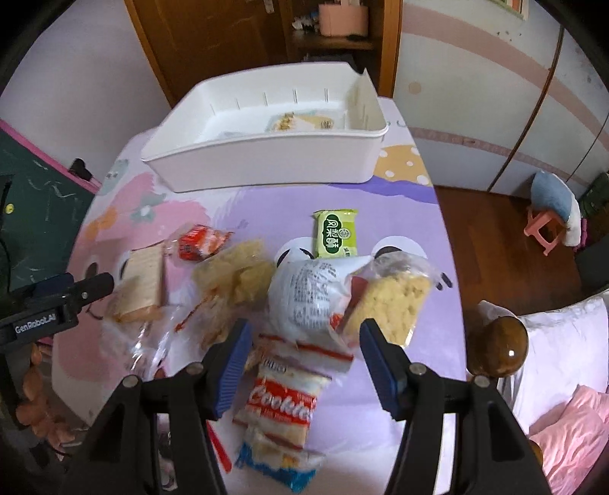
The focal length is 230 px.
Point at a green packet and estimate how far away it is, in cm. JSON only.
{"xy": [337, 241], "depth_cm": 23.0}
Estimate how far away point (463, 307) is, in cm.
83.1
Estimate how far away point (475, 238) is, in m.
0.952
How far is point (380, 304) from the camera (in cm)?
18.5
